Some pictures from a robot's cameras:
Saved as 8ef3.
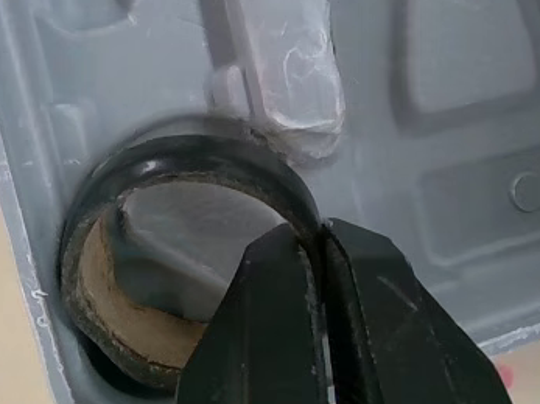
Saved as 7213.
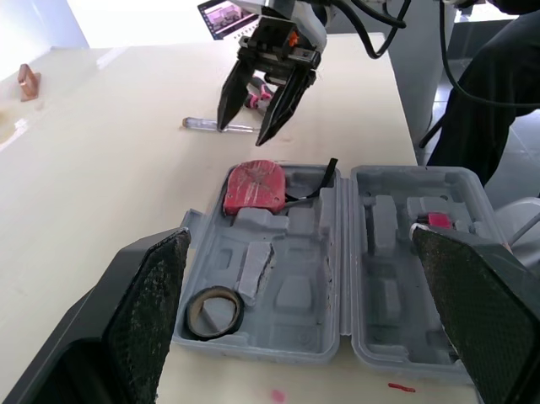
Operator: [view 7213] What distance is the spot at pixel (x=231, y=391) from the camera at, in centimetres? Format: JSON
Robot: {"value_cm": 21.9}
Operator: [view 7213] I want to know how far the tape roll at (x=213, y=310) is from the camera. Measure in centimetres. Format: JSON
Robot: {"value_cm": 25.1}
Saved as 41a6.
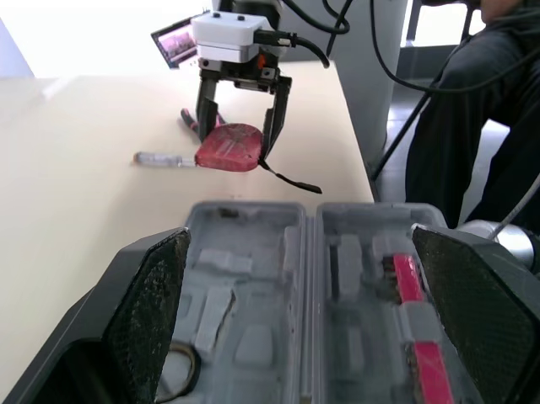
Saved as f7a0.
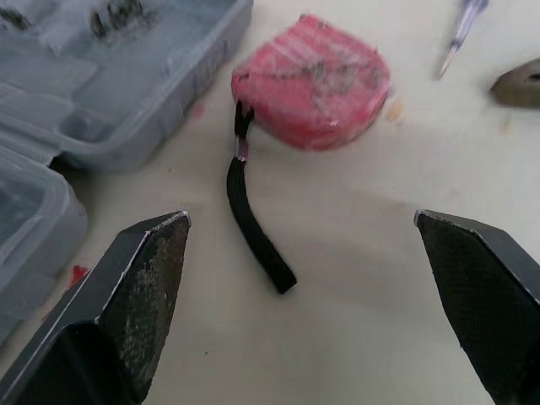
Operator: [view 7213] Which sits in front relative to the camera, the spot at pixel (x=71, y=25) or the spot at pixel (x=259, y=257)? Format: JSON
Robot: {"value": "spot at pixel (x=259, y=257)"}
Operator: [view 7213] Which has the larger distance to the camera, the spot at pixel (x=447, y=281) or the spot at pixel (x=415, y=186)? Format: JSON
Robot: {"value": "spot at pixel (x=415, y=186)"}
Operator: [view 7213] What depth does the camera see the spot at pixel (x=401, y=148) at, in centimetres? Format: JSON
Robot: {"value_cm": 38.4}
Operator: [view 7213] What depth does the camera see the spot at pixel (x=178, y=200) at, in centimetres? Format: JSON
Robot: {"value_cm": 36.0}
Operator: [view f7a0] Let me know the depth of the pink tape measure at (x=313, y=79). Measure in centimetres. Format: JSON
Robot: {"value_cm": 13.1}
